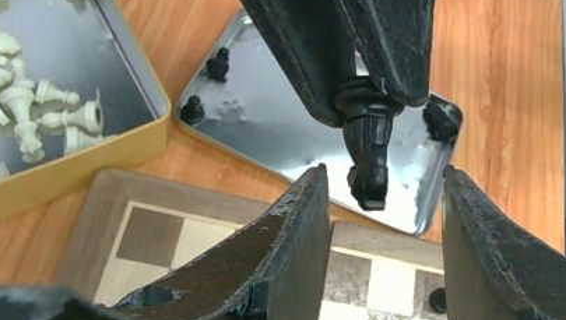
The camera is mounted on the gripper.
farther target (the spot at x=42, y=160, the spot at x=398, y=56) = spot at x=42, y=160
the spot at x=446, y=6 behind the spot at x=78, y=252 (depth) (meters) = 0.163
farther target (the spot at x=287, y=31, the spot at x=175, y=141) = spot at x=175, y=141
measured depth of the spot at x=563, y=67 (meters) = 0.521
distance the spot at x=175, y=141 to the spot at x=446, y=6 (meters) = 0.269
